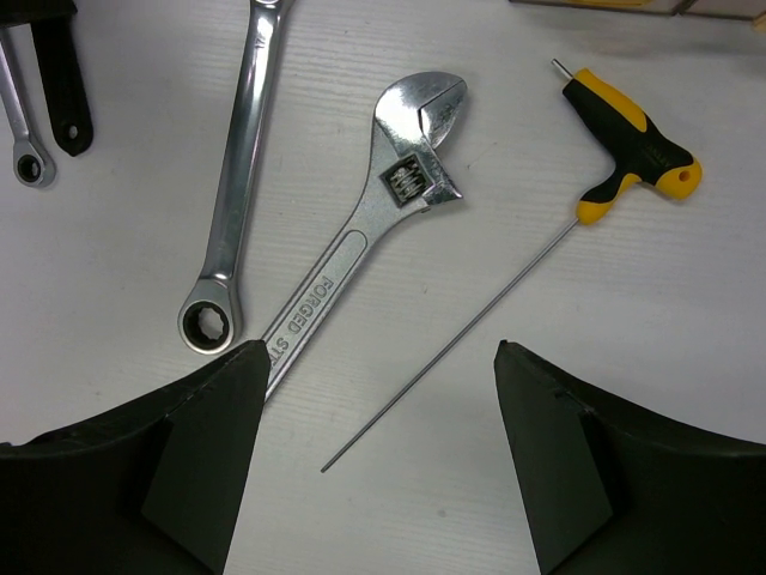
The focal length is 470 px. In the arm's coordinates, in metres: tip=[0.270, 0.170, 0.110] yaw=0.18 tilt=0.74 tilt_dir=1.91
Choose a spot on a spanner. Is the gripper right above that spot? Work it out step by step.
Spanner: pixel (213, 294)
Going straight down, the gripper lands at: (412, 298)
Offset right in the picture: about -0.110 m
Offset up in the picture: about 0.003 m
Picture right, in the arm's axes = (cos(yaw), sin(yaw)) = (cos(0.18), sin(0.18)) = (0.984, 0.179)
Picture up, in the arm's axes = (-sin(yaw), cos(yaw)) = (-0.179, 0.984)
Move = offset right * picture right + offset up * picture up = -0.110 * (0.984, 0.179) + 0.003 * (-0.179, 0.984) = (-0.109, -0.017) m
Goal = tip + move = (0.270, 0.170) + (-0.109, -0.017) = (0.161, 0.153) m
Length of the move = sqrt((-0.109)^2 + (-0.017)^2) = 0.110 m
Lined up (within 0.02 m)? 0.110 >= 0.02, so no
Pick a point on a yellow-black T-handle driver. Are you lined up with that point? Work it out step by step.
Yellow-black T-handle driver: pixel (648, 156)
Going straight down, the gripper lands at: (412, 298)
Offset right in the picture: about 0.111 m
Offset up in the picture: about 0.070 m
Picture right, in the arm's axes = (cos(yaw), sin(yaw)) = (cos(0.18), sin(0.18)) = (0.984, 0.179)
Picture up, in the arm's axes = (-sin(yaw), cos(yaw)) = (-0.179, 0.984)
Move = offset right * picture right + offset up * picture up = 0.111 * (0.984, 0.179) + 0.070 * (-0.179, 0.984) = (0.097, 0.089) m
Goal = tip + move = (0.270, 0.170) + (0.097, 0.089) = (0.367, 0.259) m
Length of the move = sqrt(0.097^2 + 0.089^2) = 0.132 m
Lined up (within 0.02 m)? 0.132 >= 0.02, so no
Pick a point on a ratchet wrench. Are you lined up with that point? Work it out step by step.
Ratchet wrench: pixel (32, 164)
Going straight down, the gripper lands at: (412, 298)
Offset right in the picture: about -0.229 m
Offset up in the picture: about 0.078 m
Picture right, in the arm's axes = (cos(yaw), sin(yaw)) = (cos(0.18), sin(0.18)) = (0.984, 0.179)
Picture up, in the arm's axes = (-sin(yaw), cos(yaw)) = (-0.179, 0.984)
Move = offset right * picture right + offset up * picture up = -0.229 * (0.984, 0.179) + 0.078 * (-0.179, 0.984) = (-0.239, 0.036) m
Goal = tip + move = (0.270, 0.170) + (-0.239, 0.036) = (0.031, 0.206) m
Length of the move = sqrt((-0.239)^2 + 0.036^2) = 0.242 m
Lined up (within 0.02 m)? 0.242 >= 0.02, so no
